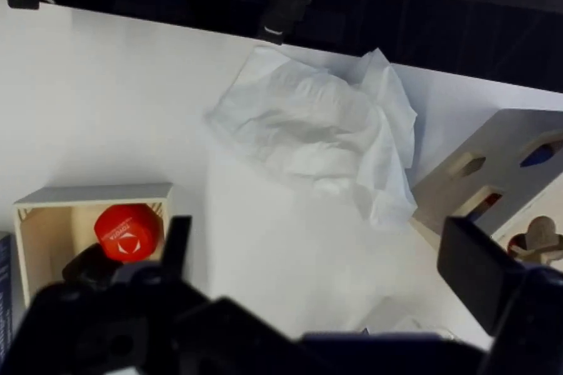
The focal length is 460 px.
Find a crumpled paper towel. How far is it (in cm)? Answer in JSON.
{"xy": [318, 120], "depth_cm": 42.6}
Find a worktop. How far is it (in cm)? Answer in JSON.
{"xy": [107, 92], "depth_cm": 43.3}
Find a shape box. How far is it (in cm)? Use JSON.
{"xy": [532, 182], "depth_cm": 33.3}
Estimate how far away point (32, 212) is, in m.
0.397
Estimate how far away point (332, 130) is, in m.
0.421
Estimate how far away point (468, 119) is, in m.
0.452
